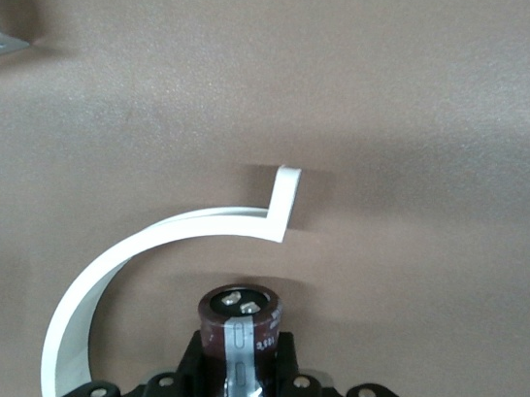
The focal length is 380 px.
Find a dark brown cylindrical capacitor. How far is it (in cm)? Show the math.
Pixel: (240, 314)
Edges: (206, 368), (274, 368)
Span in pixels = 274 - 206 = 68 px
True span ≈ 2.5 cm
Depth = focal length · true span / span in pixels = 380 · 2.5 / 68 = 14.0 cm
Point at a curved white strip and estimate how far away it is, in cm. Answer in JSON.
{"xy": [65, 370], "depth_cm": 16.2}
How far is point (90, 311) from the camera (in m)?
0.17
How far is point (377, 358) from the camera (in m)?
0.17
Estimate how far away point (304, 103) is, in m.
0.14
